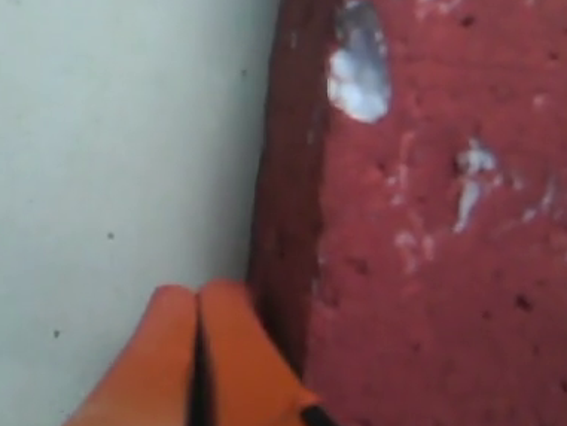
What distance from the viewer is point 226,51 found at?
137 millimetres

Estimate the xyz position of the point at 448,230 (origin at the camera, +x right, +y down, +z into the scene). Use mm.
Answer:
(22, 2, 105)

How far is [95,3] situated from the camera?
0.429 ft

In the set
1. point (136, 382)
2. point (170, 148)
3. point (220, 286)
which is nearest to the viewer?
point (136, 382)

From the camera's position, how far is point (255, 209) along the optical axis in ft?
0.456

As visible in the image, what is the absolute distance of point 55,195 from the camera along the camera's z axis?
5.28 inches

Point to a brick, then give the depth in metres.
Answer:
(490, 191), 0.105 metres

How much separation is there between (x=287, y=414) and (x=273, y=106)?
0.211 ft

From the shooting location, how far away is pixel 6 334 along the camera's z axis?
136 mm

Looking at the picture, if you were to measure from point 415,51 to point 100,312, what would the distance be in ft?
0.250

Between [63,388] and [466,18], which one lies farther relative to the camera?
[63,388]

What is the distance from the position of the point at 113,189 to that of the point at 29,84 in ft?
0.083

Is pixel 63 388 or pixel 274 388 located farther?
pixel 63 388

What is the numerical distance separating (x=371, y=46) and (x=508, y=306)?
0.133 ft

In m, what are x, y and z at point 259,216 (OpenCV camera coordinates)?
(-0.004, 0.001, 0.135)

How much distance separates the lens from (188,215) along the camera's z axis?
13.9cm

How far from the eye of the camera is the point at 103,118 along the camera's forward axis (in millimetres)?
134

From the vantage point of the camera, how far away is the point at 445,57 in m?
0.102
